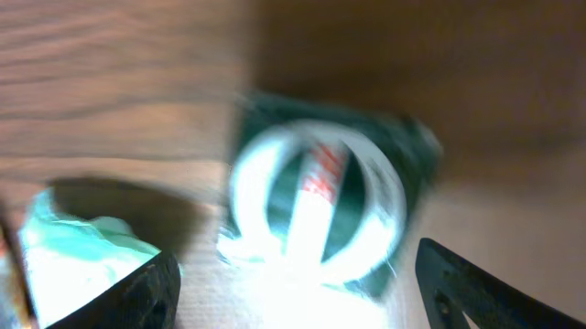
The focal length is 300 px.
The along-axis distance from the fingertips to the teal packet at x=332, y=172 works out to 0.9 centimeters.
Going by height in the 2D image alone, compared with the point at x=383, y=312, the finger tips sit higher.
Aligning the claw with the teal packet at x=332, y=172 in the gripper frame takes 1.3 centimeters to the right and 3.1 centimeters up.
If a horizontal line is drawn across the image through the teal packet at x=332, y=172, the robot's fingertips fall below it.
